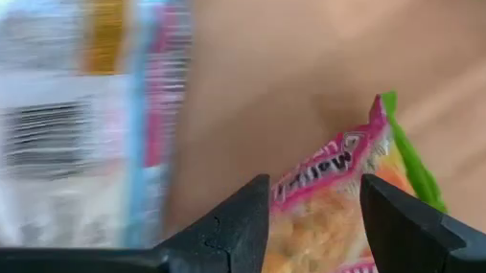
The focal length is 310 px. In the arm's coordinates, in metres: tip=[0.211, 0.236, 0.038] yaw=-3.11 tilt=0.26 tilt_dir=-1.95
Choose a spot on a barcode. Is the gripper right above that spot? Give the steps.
Barcode: pixel (67, 128)
Where the gripper would land: (298, 162)
Error right in the image ~ -0.101 m
Error up in the image ~ 0.018 m
Image right, in the arm's axes = (cos(yaw), sin(yaw)) = (cos(-3.11), sin(-3.11)) = (-1.000, -0.032)
Image up, in the arm's axes = (-sin(yaw), cos(yaw)) = (0.032, -1.000)
Move = error right * image right + error up * image up = -0.101 * (-1.000, -0.032) + 0.018 * (0.032, -1.000) = (0.102, -0.015) m
New position = tip + move = (0.211, 0.236) + (0.102, -0.015) = (0.313, 0.221) m
Length of the move = sqrt(0.102**2 + (-0.015)**2) = 0.103 m
Lined up (within 0.02 m)? 0.103 >= 0.02, so no
